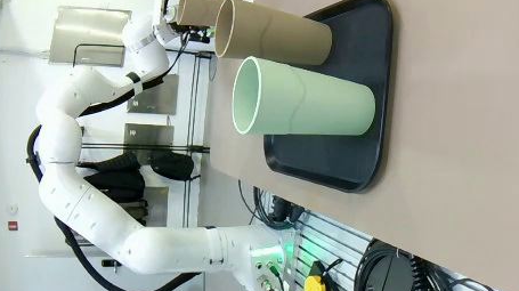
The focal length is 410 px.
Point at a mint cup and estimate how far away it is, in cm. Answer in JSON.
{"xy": [281, 99], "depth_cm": 42.4}
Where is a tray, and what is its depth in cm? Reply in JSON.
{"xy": [341, 162], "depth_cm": 56.5}
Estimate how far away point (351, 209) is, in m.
0.544
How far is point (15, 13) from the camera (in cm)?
306.6
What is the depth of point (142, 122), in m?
3.873
